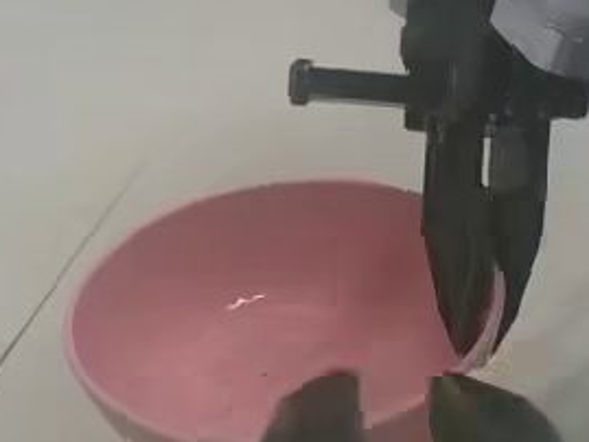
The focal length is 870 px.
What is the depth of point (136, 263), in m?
0.28
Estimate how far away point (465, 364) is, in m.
0.26
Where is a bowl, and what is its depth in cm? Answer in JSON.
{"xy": [252, 292], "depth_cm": 28.9}
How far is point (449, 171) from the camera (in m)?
0.24
